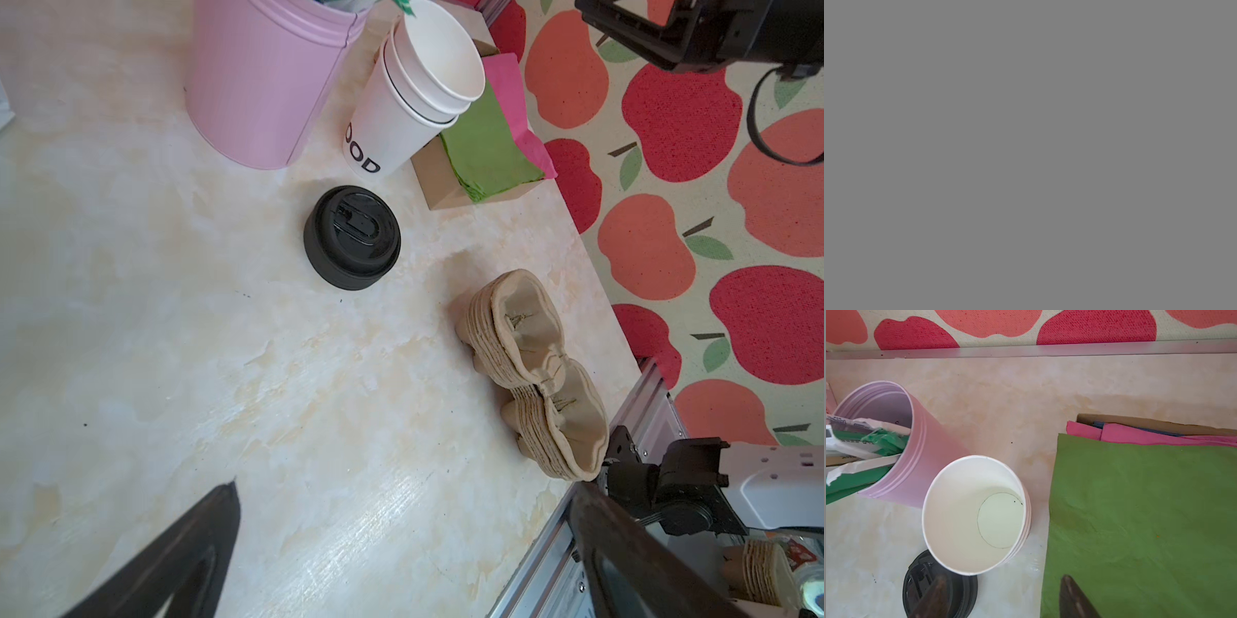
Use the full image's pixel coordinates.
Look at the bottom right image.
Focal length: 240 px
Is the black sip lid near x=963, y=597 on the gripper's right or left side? left
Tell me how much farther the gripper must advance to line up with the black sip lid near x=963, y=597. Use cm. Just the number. 12.0
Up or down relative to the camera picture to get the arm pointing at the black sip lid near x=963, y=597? down
